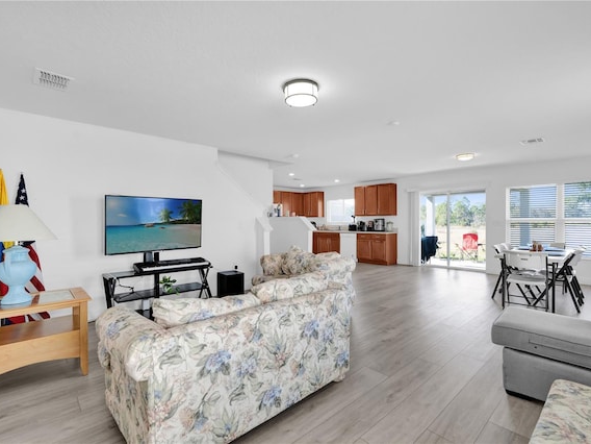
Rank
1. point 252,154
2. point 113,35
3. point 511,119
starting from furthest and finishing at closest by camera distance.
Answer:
point 252,154
point 511,119
point 113,35

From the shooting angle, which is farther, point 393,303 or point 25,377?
point 393,303

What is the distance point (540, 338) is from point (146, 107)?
13.0ft

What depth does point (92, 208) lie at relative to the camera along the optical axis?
151 inches

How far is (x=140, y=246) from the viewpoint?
4067 mm

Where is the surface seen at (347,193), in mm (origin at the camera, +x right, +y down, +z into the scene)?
(1705, -937, 10016)

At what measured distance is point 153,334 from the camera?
1.44 meters

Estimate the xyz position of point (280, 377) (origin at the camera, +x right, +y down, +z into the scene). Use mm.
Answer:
(-90, 947, 1862)

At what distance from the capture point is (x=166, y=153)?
4.45 meters

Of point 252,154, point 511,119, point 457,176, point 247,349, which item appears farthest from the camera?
point 457,176

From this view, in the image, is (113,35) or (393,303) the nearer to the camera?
(113,35)

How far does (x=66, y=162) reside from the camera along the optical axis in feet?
12.0

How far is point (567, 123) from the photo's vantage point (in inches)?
144

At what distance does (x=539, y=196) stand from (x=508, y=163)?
954 millimetres

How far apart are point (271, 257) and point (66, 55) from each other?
10.4 ft

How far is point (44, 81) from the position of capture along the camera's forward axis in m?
2.64

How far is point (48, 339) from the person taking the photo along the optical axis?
2419mm

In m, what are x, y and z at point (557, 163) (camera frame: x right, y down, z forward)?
(5.12, -1.15, 5.85)

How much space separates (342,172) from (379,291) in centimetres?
331

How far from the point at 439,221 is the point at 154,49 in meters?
7.38

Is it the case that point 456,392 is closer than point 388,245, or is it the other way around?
point 456,392

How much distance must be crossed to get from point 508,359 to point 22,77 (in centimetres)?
437

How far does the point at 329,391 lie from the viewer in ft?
7.20
